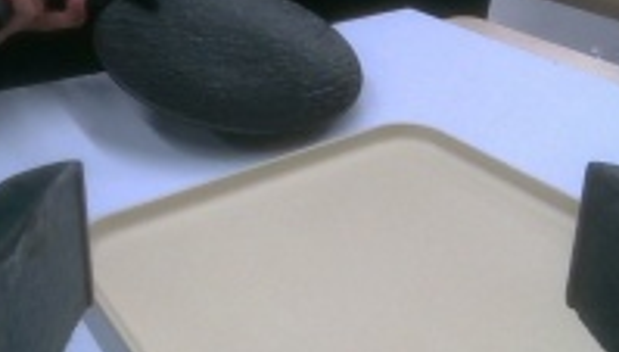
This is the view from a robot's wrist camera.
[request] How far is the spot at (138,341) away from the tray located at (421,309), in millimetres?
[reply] approx. 133 millimeters
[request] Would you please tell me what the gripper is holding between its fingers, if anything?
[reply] Nothing
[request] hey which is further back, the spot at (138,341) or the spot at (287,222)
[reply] the spot at (287,222)
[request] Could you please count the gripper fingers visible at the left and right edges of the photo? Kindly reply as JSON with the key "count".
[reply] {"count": 2}
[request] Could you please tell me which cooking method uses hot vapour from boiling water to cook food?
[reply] Steaming
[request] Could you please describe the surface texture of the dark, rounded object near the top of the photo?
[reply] Rough, with fine ridges
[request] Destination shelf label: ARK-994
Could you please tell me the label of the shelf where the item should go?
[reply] ARK-994
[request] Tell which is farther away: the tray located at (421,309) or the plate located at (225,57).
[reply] the plate
